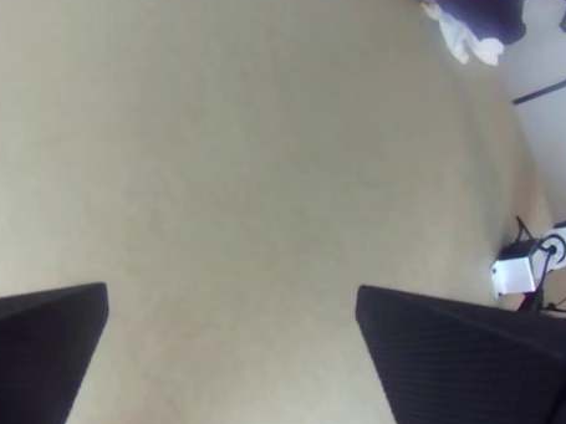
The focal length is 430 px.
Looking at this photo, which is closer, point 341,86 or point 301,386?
point 301,386

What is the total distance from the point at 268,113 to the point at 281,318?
189 mm

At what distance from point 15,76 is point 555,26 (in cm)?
135.4

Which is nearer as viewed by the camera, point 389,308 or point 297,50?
point 389,308

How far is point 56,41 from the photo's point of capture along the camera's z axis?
0.29 meters

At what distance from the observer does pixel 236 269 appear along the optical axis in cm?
35.3

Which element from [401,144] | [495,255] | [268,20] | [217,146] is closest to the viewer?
[217,146]

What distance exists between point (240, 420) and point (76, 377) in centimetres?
28.2

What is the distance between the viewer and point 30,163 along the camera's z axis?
0.27m

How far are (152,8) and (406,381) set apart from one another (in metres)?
0.37

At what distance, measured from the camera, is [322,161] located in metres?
0.43

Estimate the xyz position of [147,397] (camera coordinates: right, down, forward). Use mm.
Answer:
(-99, 143, 293)

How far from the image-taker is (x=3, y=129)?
0.856 feet

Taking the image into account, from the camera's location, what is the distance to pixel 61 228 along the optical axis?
27.8 centimetres

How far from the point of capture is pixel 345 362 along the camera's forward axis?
1.322 ft

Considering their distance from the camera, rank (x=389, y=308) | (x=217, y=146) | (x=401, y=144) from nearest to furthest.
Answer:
(x=389, y=308), (x=217, y=146), (x=401, y=144)

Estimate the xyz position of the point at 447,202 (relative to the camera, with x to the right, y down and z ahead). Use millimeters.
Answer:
(218, -11, 540)

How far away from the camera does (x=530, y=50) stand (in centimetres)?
111.9

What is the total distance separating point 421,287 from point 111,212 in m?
0.35

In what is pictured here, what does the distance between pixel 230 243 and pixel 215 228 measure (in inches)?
0.71

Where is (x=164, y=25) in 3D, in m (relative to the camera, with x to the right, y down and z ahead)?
(-0.104, -0.169, 0.351)

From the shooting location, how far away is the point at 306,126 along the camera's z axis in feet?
1.39

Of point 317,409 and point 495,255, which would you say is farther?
point 495,255
